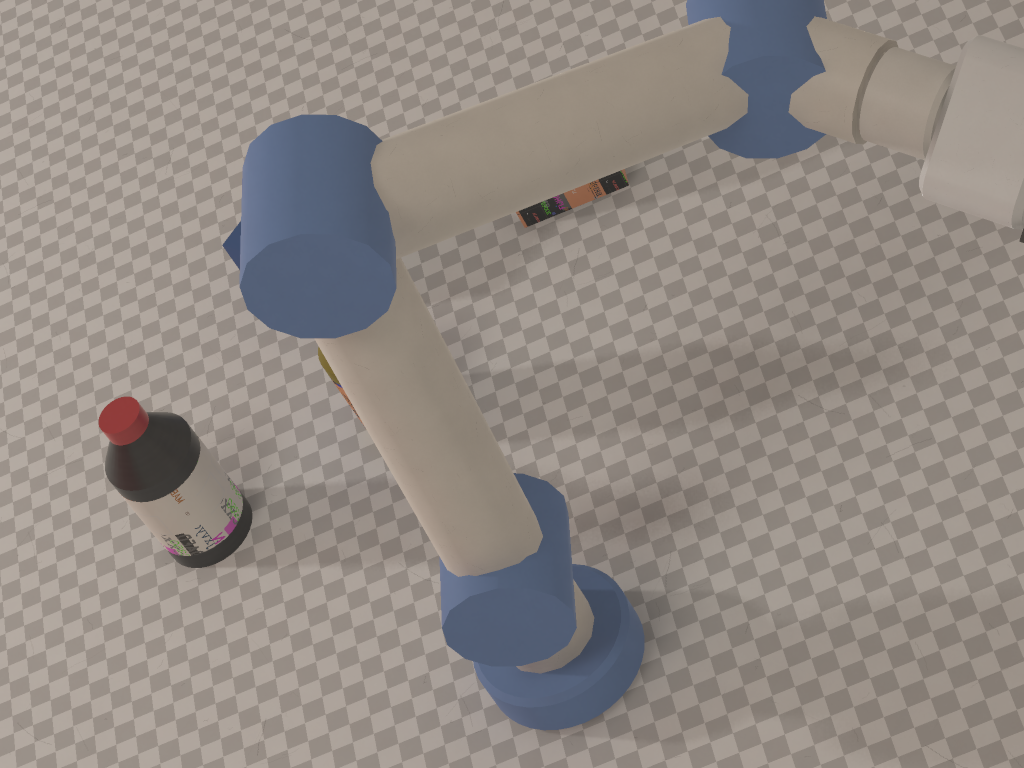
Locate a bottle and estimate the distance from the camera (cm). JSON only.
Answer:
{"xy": [174, 483], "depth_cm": 184.5}

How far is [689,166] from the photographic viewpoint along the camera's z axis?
1.965 metres

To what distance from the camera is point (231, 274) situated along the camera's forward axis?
207.8 centimetres

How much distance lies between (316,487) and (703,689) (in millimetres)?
352

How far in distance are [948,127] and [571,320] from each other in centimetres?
46.5

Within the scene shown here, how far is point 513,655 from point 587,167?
32.4 cm

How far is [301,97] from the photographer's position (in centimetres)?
217.1

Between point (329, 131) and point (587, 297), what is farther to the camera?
point (587, 297)

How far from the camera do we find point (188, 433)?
6.085ft

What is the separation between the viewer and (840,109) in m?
1.524

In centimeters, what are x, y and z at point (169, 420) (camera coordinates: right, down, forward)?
(-22.5, 2.4, 185.4)

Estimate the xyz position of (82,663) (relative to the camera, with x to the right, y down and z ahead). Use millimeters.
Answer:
(-289, 188, 1896)

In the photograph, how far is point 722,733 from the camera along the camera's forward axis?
1665 mm

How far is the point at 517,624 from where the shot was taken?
1638 mm

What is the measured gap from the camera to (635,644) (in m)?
1.707

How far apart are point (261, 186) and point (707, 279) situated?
21.12 inches

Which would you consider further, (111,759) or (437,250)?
(437,250)

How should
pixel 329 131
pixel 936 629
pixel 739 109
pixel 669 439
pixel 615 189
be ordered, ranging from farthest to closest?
pixel 615 189, pixel 669 439, pixel 936 629, pixel 739 109, pixel 329 131
